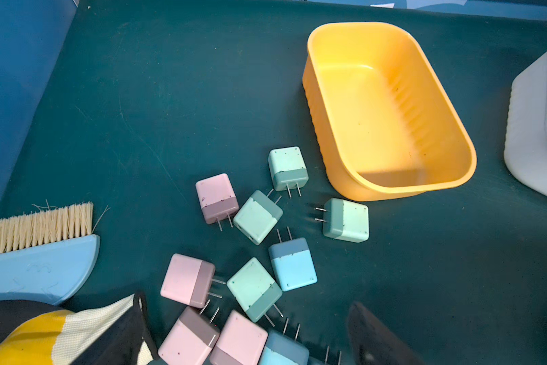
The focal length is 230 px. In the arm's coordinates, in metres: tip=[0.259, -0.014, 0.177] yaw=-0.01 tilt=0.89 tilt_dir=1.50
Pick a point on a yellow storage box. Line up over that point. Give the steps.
Yellow storage box: at (393, 138)
Spot straight below the gripper: (236, 290)
Gap right in the image ≈ 0.224 m
Gap up in the image ≈ 0.180 m
Image right, in the arm's axes = (cos(yaw), sin(yaw)) = (cos(-0.01), sin(-0.01)) = (1.000, -0.010)
Image up, in the arm's axes = (-sin(yaw), cos(yaw)) = (0.010, 1.000)
Move = gap right × image right + gap up × image up = 0.224 × (1.000, -0.010) + 0.180 × (0.010, 1.000) = (0.226, 0.178) m
New position = tip + move = (0.259, -0.014) + (0.226, 0.178) = (0.485, 0.164) m
Distance to move = √(0.226² + 0.178²) = 0.288 m
Lined up to begin with (within 0.02 m)? 0.288 ≥ 0.02, so no
